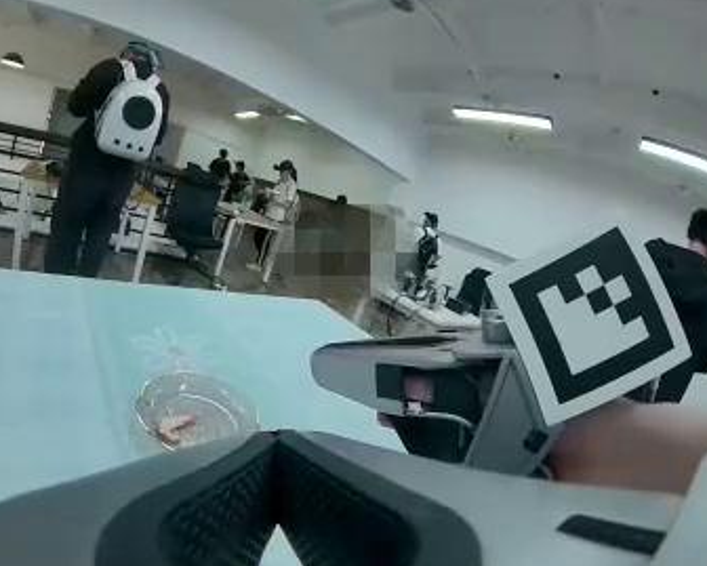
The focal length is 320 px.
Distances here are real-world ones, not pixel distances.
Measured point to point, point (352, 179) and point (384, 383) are 597.5 centimeters apart.
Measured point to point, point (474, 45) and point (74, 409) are 423.2 centimeters apart.
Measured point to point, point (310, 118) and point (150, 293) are 360.8 centimeters apart.
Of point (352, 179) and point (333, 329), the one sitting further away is point (352, 179).
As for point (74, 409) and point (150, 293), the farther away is point (150, 293).
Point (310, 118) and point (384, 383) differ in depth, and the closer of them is point (384, 383).
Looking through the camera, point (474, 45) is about 303.4 centimeters away.
